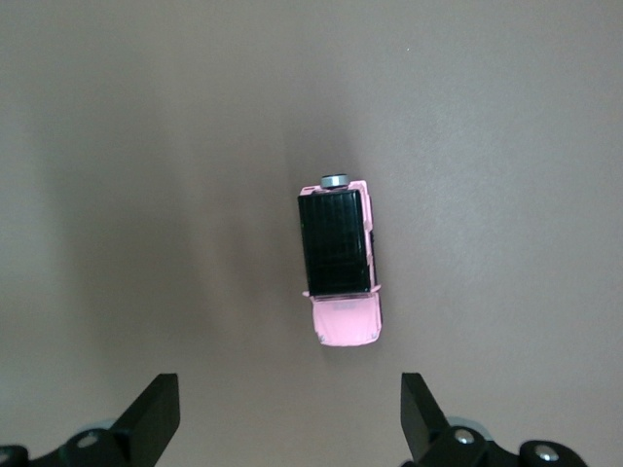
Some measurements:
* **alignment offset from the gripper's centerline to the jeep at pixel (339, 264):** right by 3 cm and up by 4 cm
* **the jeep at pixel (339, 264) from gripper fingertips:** 11 cm
